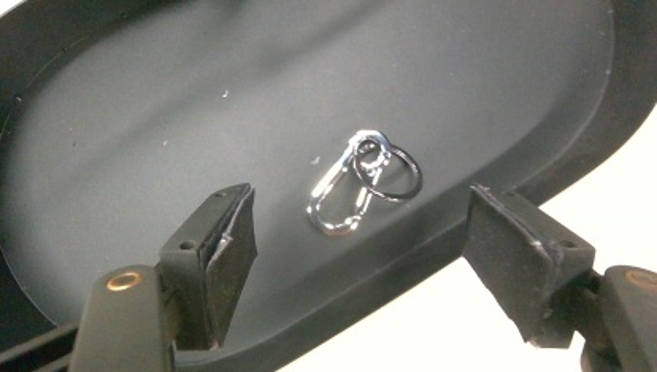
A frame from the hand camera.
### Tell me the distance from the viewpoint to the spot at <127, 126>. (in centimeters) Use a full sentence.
The distance from the camera to the spot at <127, 126> is 14.5 cm.

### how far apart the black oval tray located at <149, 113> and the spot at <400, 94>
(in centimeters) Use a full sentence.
Between the black oval tray located at <149, 113> and the spot at <400, 94>, the distance is 10.9 cm.

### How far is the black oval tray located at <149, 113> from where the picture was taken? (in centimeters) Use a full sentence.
In this image, the depth of the black oval tray located at <149, 113> is roughly 14.6 cm.

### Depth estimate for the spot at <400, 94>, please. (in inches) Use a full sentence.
From the viewpoint of this photo, the spot at <400, 94> is 6.1 in away.

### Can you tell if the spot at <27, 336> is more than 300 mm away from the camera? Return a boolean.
False

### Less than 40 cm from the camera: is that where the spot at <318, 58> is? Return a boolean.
True

